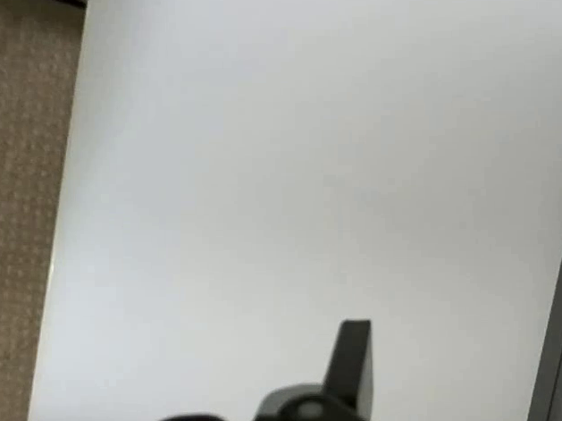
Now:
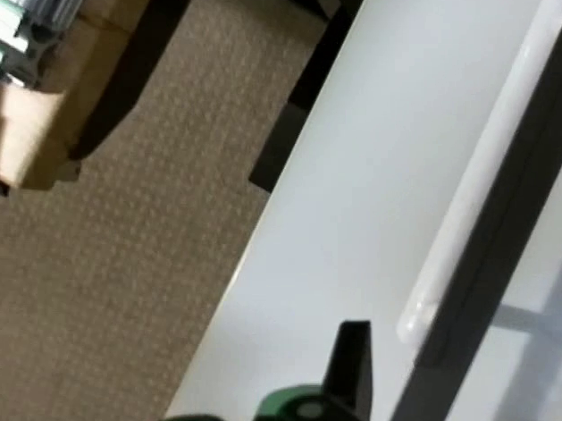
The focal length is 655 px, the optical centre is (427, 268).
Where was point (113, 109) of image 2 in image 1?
out of view
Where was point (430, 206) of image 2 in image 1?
[197, 281]
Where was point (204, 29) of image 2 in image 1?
[52, 70]
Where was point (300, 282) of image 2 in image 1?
[97, 381]
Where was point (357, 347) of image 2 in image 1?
on the gripper
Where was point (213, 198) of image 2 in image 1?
hidden
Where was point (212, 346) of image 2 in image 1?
out of view
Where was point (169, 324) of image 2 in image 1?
hidden
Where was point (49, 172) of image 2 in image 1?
out of view
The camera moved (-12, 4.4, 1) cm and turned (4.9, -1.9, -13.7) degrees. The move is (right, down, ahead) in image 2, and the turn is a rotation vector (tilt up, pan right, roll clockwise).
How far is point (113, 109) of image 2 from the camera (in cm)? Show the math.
In image 1: out of view, so can't triangulate
Depth ~ 42.2 cm
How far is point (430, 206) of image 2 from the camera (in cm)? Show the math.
In image 1: (197, 281)
Lens distortion: small
Without the rotation = (197, 281) rotated by (-4.9, 1.9, 13.7) degrees = (217, 284)
Parallax in x = 217 - 430 = -213 px
Pixels from centre = 217 - 427 = -210 px
Depth = (focal length * move right - pixels from centre * move ahead) / parallax = (655 * (-12) - (-210) * 1) / (-213) = (-7860 - (-210)) / (-213) = -7650 / (-213) = 35.9 cm
